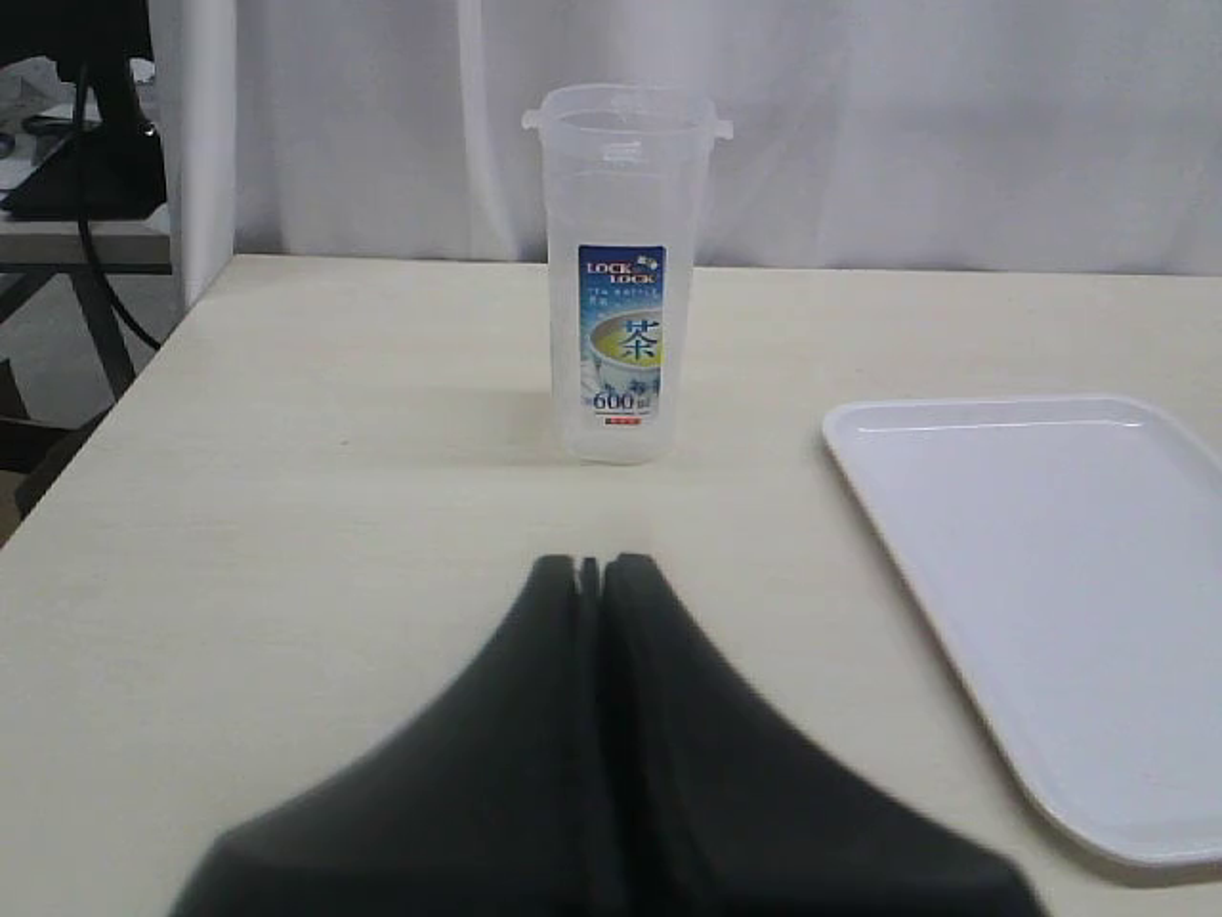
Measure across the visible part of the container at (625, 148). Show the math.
True span ≈ 17.9 cm
Edges: (627, 86), (627, 461)
Span in the image = 461 − 86 = 375 px
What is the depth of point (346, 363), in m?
0.548
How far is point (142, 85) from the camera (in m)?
0.741
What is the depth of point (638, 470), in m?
0.467
